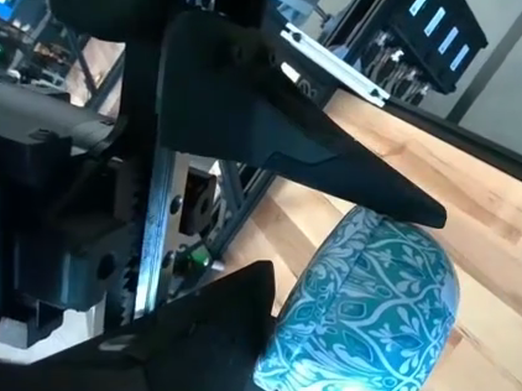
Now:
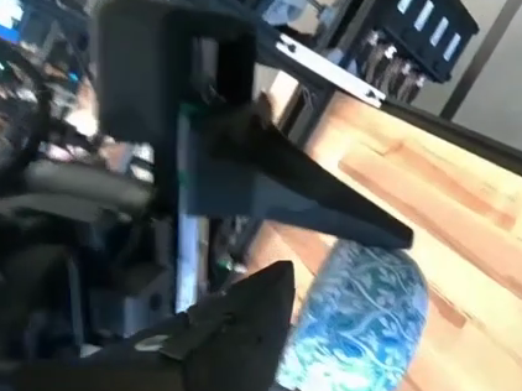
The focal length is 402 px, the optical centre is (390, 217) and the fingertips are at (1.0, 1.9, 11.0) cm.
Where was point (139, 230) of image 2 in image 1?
[93, 167]
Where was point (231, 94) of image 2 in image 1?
[235, 14]
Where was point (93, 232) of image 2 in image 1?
[28, 158]
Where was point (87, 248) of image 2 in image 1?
[18, 181]
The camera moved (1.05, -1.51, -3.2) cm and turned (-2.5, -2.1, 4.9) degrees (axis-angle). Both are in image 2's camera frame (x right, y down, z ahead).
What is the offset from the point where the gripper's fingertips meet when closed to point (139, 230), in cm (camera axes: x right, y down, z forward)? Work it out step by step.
In image 1: (93, 167)
Lens distortion: small
With the camera's turn undone = (93, 167) rotated by (2.5, 2.1, -4.9) degrees = (110, 175)
Parallax in y = 175 - 230 = -55 px
Pixels from centre = 175 - 217 = -42 px
Depth = (focal length * move down - pixels from centre * move ahead) / parallax = (402 * (-1.51) - (-42) * (-3.2)) / (-55) = (-607.02 - 134.4) / (-55) = -741.42 / (-55) = 13.5 cm
Right of the camera = (x - centre x) * depth / focal length = (139 - 390) * 13.5 / 402 = -8.4 cm
Down from the camera = (y - centre y) * depth / focal length = (230 - 217) * 13.5 / 402 = 0.4 cm
From the fingertips = (right, down, depth) - fingertips = (-8.4, 0.4, 13.5) - (1.0, 1.9, 11.0) = (-9.4, -1.5, 2.5) cm
Between the fingers? no
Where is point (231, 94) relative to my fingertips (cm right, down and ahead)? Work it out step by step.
In image 1: (235, 14)
Lens distortion: small
With the camera's turn undone = (235, 14) rotated by (2.5, 2.1, -4.9) degrees = (231, 8)
Parallax in y = 8 - 94 = -86 px
Pixels from centre = 8 - 217 = -209 px
Depth = (focal length * move down - pixels from centre * move ahead) / parallax = (402 * (-1.51) - (-209) * (-3.2)) / (-86) = (-607.02 - 668.8) / (-86) = -1275.82 / (-86) = 14.8 cm
Right of the camera = (x - centre x) * depth / focal length = (231 - 390) * 14.8 / 402 = -5.9 cm
Down from the camera = (y - centre y) * depth / focal length = (94 - 217) * 14.8 / 402 = -4.5 cm
From the fingertips = (right, down, depth) - fingertips = (-5.9, -4.5, 14.8) - (1.0, 1.9, 11.0) = (-6.9, -6.4, 3.8) cm
Between the fingers? no
